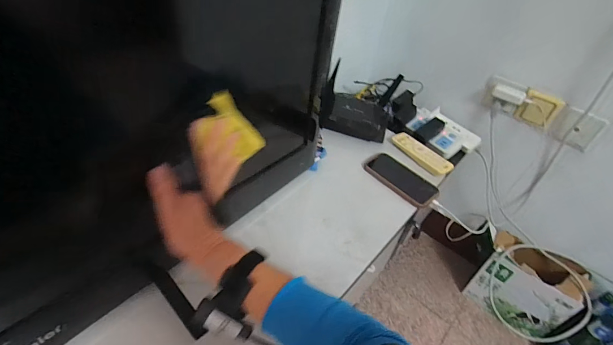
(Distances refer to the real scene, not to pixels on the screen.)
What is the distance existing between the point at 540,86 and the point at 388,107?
14.56 inches

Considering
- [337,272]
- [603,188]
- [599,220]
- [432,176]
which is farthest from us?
[599,220]

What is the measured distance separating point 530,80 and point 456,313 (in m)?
0.693

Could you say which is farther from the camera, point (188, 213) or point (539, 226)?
point (539, 226)

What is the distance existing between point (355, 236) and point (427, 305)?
0.576 m

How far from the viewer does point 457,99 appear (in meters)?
1.030

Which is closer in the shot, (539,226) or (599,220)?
(599,220)

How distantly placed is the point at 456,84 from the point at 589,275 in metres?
0.622

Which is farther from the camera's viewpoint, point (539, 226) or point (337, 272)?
point (539, 226)

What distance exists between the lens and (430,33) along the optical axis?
3.484ft

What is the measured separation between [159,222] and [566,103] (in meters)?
0.892

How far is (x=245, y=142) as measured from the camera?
46.6cm

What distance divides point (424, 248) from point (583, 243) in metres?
0.490

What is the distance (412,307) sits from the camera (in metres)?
1.026

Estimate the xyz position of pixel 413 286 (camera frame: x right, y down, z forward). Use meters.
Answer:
(0.344, 0.366, 1.081)

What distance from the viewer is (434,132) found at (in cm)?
86.7

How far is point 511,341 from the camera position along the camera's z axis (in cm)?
96.2

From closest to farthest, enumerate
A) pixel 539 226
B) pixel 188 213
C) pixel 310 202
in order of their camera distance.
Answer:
pixel 188 213 < pixel 310 202 < pixel 539 226

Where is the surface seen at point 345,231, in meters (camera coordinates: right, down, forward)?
(0.074, 0.111, 0.632)

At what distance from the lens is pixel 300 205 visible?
2.147 ft

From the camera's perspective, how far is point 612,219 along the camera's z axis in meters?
0.902

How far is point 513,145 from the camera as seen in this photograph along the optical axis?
2.836 feet

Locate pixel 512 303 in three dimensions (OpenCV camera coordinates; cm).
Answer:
(58.5, 37.3, 95.9)
